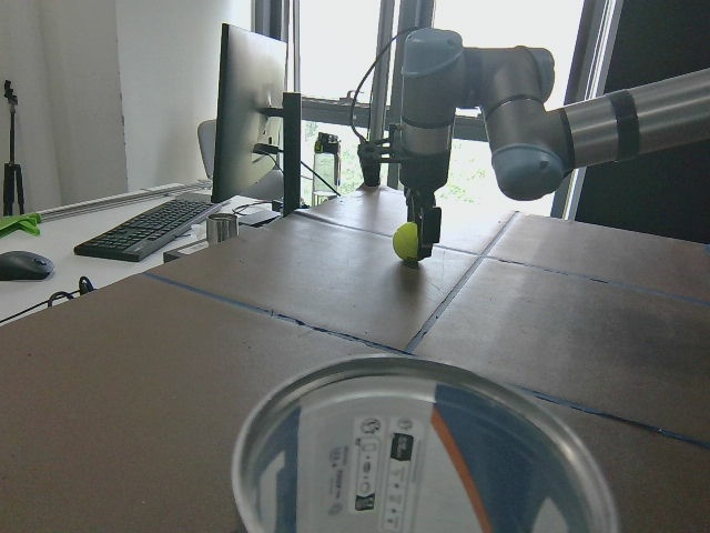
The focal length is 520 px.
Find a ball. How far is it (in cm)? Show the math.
Position in the image: (405, 239)
Endpoints: (405, 223), (405, 260)
Apparent size = 260 - 223 = 37 px
Real size: about 6.0 cm
Distance from the camera = focal length * real size / apparent size = 520 * 6.0 / 37 = 84.3 cm
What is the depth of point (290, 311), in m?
0.655
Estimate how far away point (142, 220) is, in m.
1.223
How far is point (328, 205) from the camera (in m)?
1.168
